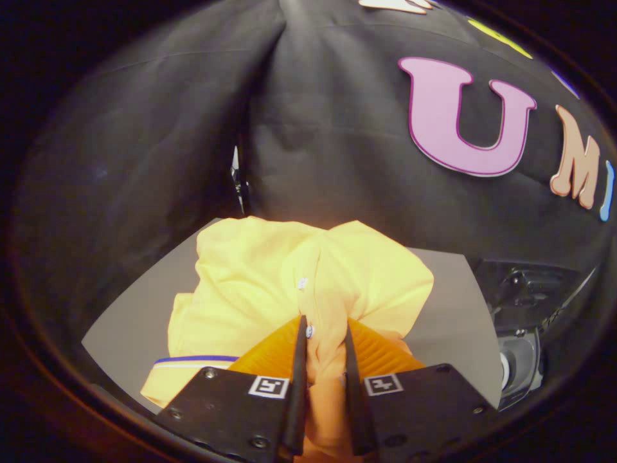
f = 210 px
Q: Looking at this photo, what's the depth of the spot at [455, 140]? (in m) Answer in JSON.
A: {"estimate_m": 0.325}
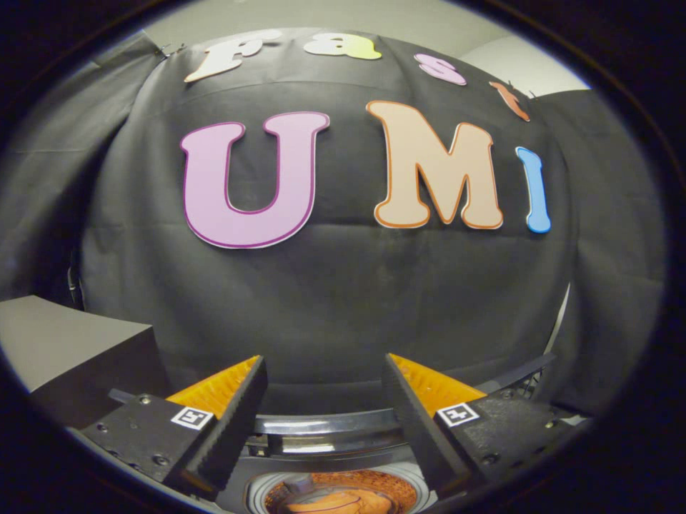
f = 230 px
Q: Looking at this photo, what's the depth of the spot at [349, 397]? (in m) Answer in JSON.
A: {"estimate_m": 0.420}
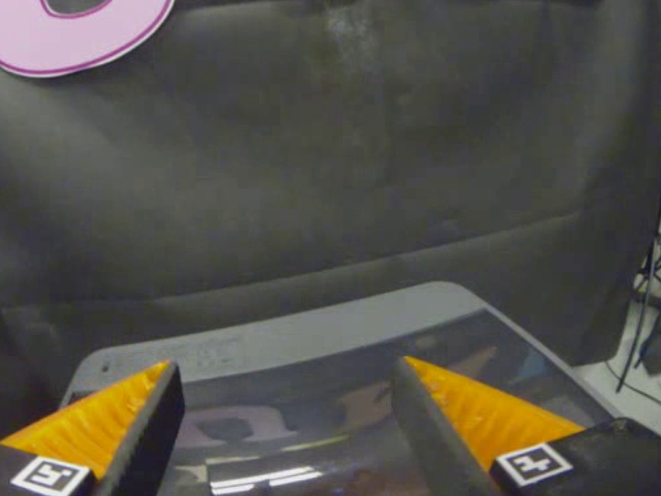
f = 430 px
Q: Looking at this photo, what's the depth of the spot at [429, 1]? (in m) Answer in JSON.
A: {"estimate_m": 0.419}
